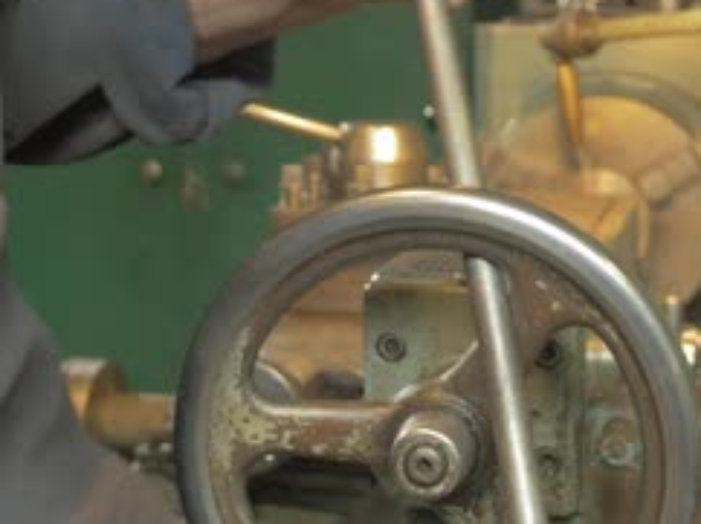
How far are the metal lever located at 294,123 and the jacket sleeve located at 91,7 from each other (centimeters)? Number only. 41.2
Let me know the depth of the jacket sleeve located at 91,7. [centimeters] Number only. 97.9
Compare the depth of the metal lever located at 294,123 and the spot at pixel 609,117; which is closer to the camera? metal lever located at 294,123
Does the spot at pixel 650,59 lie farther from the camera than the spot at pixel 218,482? yep
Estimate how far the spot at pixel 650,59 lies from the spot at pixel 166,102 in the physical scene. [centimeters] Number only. 72.5
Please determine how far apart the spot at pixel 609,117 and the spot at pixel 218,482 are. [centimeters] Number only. 83.6
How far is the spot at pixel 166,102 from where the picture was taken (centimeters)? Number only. 100.8
